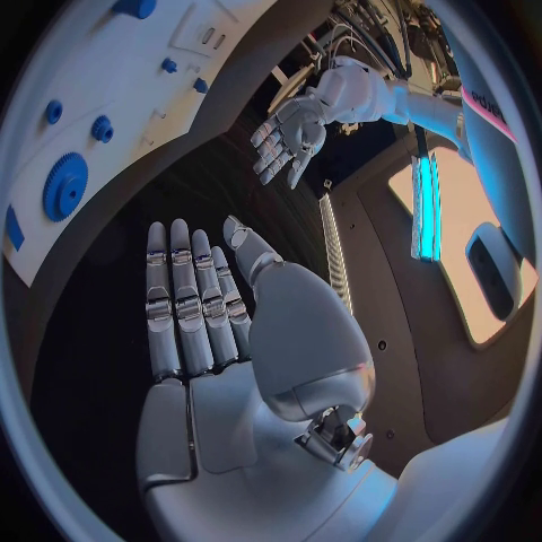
Q: Find the depth of the surface at 344,171. In meters, please. Just the number.
A: 2.40
Q: From where the camera stands, is the surface at 323,192 or the surface at 374,238 closer?
A: surface at 374,238
Q: How far apart, point to point, are the surface at 344,171 and the surface at 374,238 in meters? Just the number.
A: 1.52
